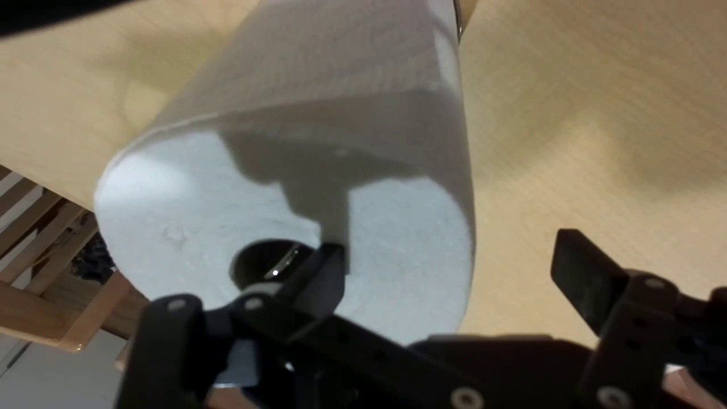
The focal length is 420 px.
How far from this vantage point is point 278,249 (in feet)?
0.496

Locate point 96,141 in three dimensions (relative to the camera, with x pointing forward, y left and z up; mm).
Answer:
(520, 336, 79)

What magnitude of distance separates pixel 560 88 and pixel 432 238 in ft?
1.025

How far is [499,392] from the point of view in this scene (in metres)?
0.081

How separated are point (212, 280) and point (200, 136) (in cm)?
6.9

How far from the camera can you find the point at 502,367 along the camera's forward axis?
0.288ft

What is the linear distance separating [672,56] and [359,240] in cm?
35.9

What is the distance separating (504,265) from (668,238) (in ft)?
0.583

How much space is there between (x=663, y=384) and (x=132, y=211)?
155mm

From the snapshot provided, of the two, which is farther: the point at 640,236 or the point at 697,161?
the point at 640,236

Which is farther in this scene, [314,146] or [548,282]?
[548,282]

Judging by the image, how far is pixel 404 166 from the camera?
122 millimetres

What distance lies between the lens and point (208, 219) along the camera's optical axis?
0.473 feet

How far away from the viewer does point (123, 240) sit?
0.156 m

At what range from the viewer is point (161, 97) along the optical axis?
465 millimetres

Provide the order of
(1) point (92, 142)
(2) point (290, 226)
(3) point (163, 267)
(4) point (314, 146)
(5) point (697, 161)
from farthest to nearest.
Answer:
(1) point (92, 142), (5) point (697, 161), (3) point (163, 267), (2) point (290, 226), (4) point (314, 146)

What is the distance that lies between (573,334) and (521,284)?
0.126 m

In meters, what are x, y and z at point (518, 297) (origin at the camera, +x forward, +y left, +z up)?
(0.560, -0.204, -0.125)

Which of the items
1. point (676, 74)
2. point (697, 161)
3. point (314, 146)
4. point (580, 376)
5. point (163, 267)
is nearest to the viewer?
point (580, 376)

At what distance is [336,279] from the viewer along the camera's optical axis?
0.144 m

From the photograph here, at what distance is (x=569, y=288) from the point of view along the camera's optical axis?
0.150m

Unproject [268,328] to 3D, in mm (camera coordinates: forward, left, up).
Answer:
(103, 24, -31)

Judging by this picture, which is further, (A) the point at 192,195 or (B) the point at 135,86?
(B) the point at 135,86
